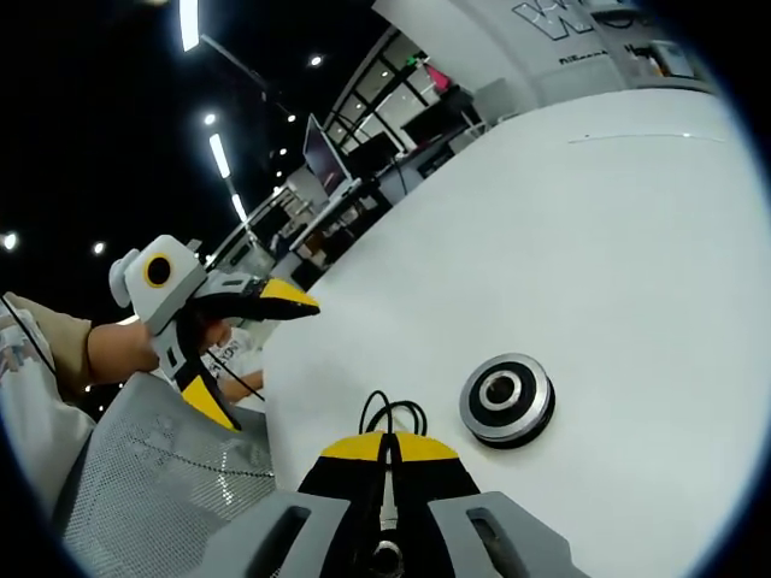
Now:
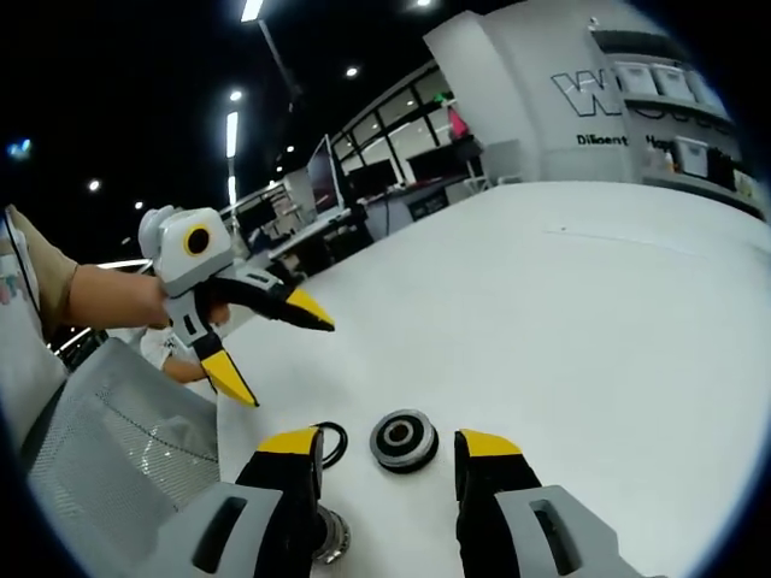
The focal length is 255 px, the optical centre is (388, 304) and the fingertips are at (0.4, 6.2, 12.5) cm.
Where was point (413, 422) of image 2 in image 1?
[519, 370]
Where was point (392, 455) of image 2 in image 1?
[494, 425]
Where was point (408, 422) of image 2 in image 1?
[512, 371]
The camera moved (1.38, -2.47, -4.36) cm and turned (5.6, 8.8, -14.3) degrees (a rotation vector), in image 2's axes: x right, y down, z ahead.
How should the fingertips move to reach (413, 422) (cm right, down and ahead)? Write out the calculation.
In image 1: (519, 370)
Lens distortion: too large to triangulate
Depth ≈ 14.8 cm
Right of the camera ≈ 1.6 cm
Down from the camera ≈ 7.4 cm
Offset = (right, down, depth) − fingertips = (1.6, 7.4, 14.8) − (0.4, 6.2, 12.5) = (1.2, 1.2, 2.3) cm
Between the fingers? no
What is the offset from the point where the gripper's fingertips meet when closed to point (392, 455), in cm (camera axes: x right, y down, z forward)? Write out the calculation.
In image 1: (494, 425)
Lens distortion: too large to triangulate
Depth ≈ 13.3 cm
Right of the camera ≈ 0.2 cm
Down from the camera ≈ 9.0 cm
Offset = (right, down, depth) − fingertips = (0.2, 9.0, 13.3) − (0.4, 6.2, 12.5) = (-0.2, 2.8, 0.8) cm
Between the fingers? no
